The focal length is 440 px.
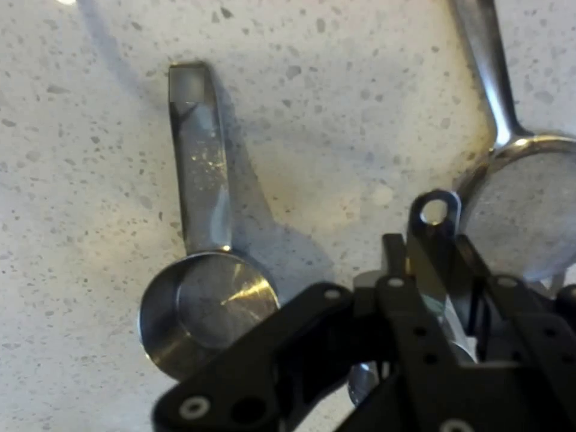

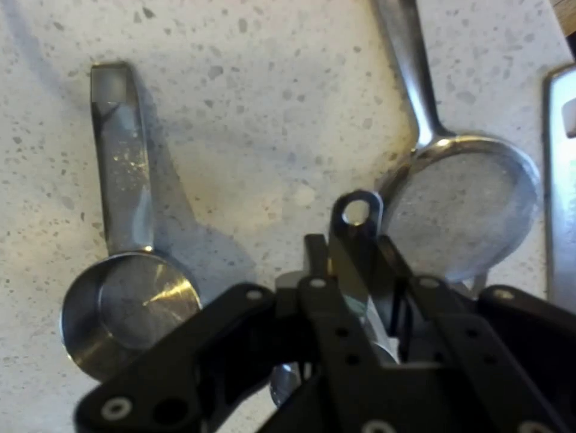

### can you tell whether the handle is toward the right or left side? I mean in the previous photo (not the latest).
left

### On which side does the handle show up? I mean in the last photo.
left

